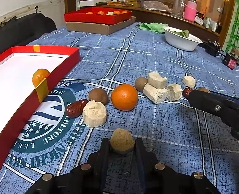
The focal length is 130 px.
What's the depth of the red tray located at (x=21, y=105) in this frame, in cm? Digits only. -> 12
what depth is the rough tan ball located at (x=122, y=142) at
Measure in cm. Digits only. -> 11
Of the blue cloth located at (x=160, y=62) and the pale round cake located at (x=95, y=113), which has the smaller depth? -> pale round cake
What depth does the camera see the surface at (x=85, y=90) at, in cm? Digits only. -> 18
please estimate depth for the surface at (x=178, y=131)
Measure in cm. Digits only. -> 14
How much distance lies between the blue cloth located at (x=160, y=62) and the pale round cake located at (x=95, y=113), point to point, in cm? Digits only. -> 20
